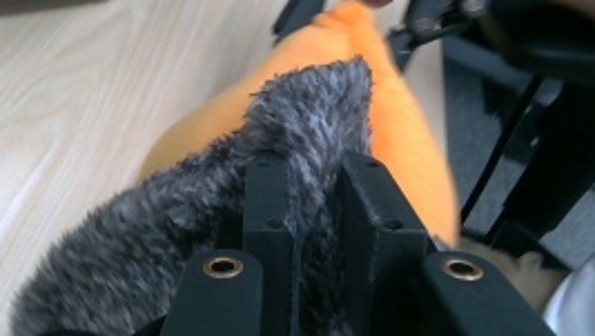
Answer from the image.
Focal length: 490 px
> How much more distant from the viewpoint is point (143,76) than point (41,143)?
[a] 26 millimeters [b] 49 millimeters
b
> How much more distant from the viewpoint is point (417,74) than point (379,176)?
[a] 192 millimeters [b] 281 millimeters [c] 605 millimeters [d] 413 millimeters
b
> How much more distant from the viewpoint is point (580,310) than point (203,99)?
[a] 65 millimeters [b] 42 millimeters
a
